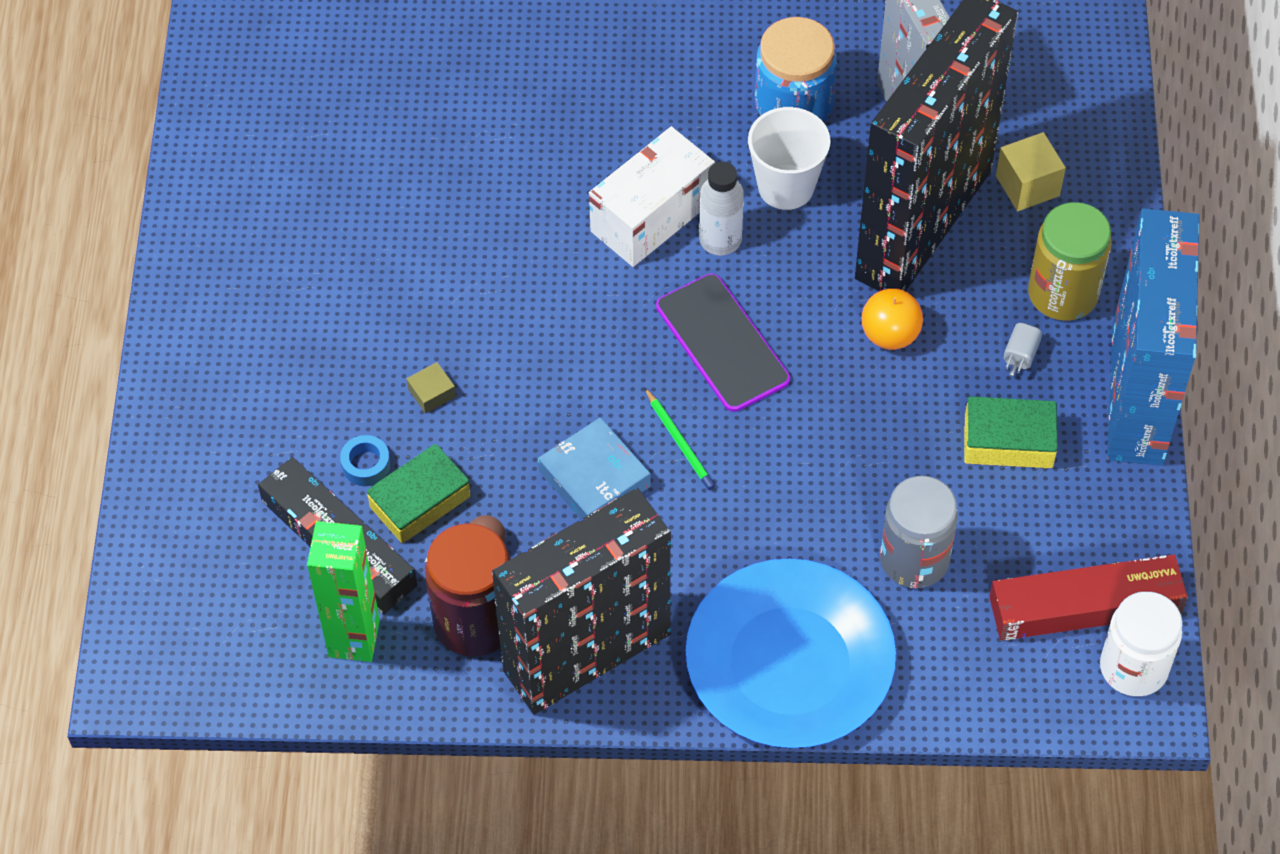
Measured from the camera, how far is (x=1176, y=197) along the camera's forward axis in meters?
3.860

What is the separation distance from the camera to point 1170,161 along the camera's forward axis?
3.915 m

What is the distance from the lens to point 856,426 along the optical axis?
288.6 cm

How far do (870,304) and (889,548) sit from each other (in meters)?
0.291

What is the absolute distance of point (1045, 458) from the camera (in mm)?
2841

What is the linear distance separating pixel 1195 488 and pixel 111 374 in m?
1.465

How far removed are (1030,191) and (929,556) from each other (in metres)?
0.483

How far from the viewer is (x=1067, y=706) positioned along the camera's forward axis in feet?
8.934

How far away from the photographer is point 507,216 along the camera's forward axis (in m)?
3.024

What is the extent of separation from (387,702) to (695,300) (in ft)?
1.809

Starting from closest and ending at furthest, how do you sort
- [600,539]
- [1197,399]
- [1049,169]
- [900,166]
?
[600,539]
[900,166]
[1049,169]
[1197,399]

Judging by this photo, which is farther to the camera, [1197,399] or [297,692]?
[1197,399]

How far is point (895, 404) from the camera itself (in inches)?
114.15

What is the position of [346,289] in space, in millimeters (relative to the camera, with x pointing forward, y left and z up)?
(2978, 311, 146)

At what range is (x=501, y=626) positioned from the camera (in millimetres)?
2649

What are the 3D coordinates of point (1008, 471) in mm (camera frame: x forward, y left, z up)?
(2858, -374, -45)

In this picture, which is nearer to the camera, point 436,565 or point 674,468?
point 436,565
